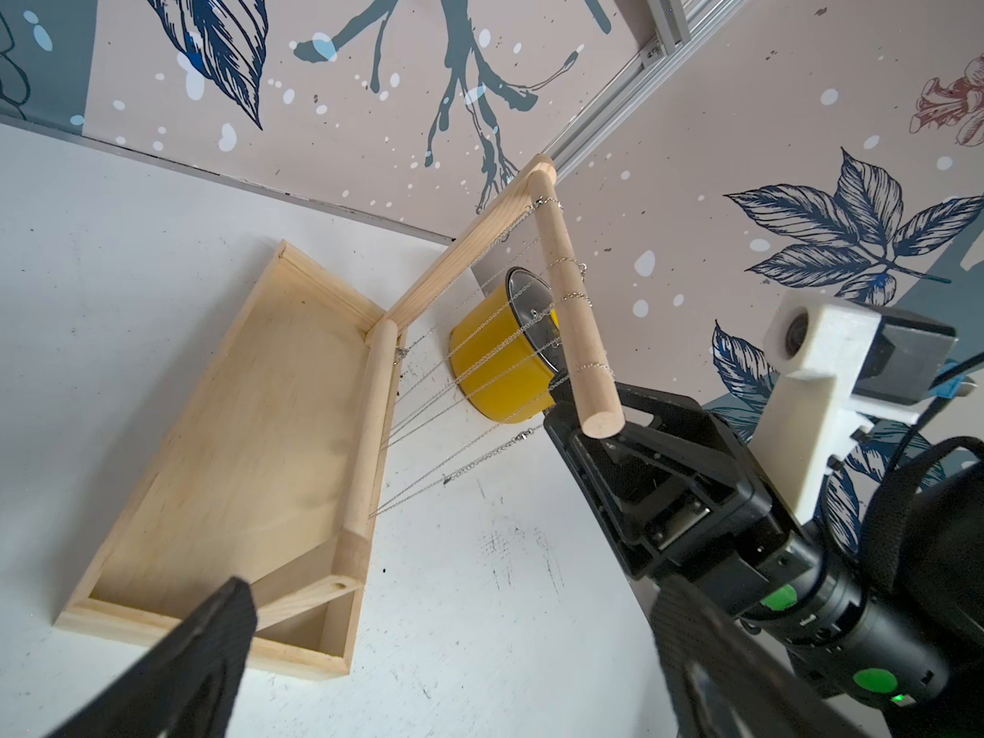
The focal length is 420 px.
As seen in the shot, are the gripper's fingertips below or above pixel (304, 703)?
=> The gripper's fingertips appear above pixel (304, 703) in the shot.
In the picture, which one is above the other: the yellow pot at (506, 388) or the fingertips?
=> In the picture, the yellow pot at (506, 388) is above the fingertips.
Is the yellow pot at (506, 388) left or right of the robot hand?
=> Relative to the end effector, the yellow pot falls on the right.
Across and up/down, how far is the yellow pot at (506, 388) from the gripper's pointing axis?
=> The in-plane displacement from the gripper axis to the yellow pot at (506, 388) amounts to 6.6 cm to the right and 16.6 cm down.
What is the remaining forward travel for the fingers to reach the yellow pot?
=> Ignoring sideways offset, the yellow pot is ahead of the fingertips along the gripper's axis by 37.2 cm.
